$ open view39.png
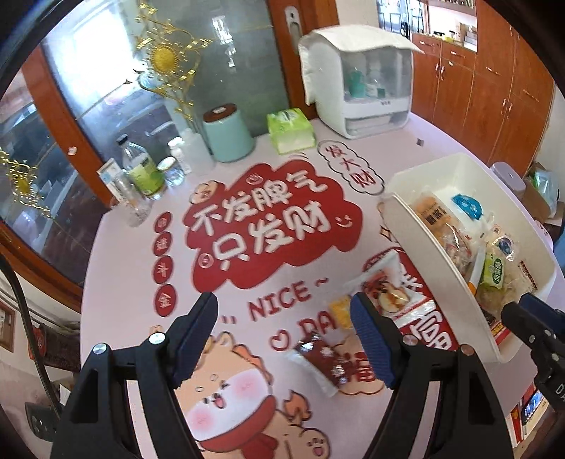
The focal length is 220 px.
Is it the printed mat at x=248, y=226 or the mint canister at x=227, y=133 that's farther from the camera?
The mint canister
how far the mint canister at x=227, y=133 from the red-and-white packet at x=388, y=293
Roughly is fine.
18 inches
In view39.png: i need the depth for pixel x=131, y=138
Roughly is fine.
18 inches
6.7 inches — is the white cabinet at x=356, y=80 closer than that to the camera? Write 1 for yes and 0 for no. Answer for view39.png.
0
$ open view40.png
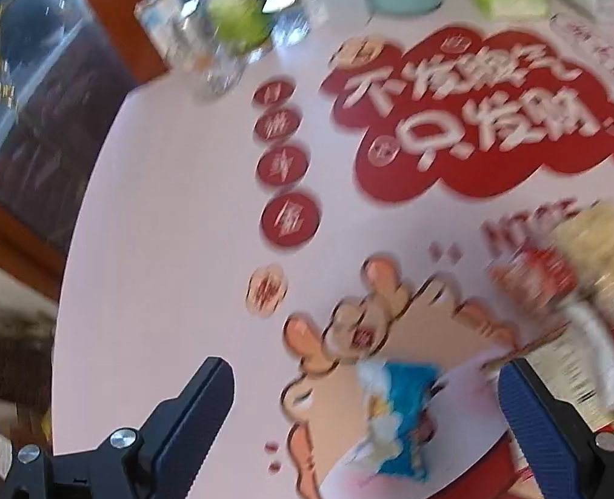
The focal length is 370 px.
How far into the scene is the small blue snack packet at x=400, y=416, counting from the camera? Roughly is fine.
8 inches
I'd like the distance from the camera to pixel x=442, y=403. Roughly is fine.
8 inches
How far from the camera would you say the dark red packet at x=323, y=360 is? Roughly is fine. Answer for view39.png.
9 inches
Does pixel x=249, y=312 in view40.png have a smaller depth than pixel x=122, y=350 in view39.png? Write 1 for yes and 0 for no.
0
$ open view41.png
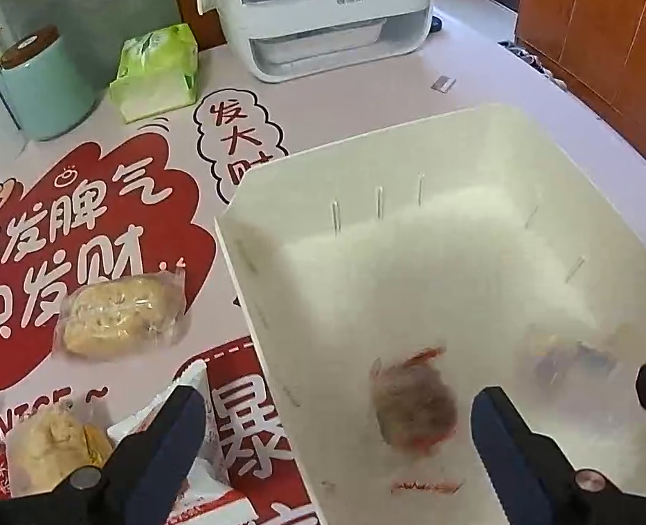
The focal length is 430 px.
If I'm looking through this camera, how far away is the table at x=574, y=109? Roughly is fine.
17 inches
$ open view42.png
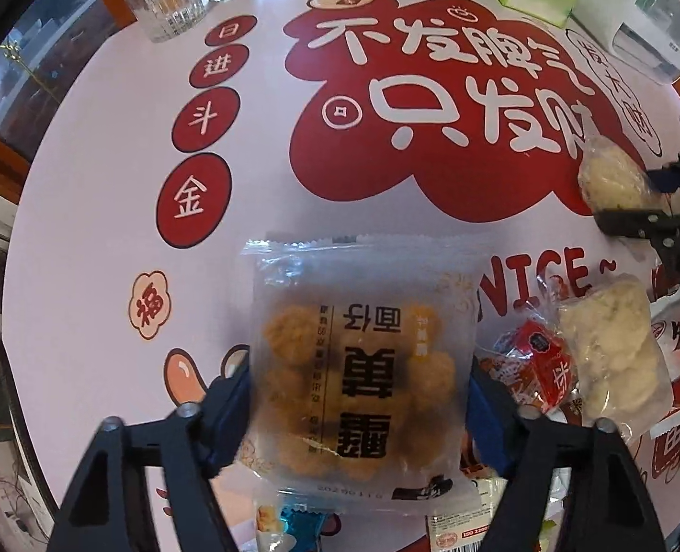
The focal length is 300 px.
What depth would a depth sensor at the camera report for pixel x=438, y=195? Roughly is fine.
6 inches
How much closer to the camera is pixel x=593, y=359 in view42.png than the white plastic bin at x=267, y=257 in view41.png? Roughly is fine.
9 inches
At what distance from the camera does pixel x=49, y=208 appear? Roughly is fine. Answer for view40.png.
43 inches
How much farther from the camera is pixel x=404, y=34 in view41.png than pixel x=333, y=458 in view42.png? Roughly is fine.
16 inches
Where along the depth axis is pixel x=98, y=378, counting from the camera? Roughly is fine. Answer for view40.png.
12 inches
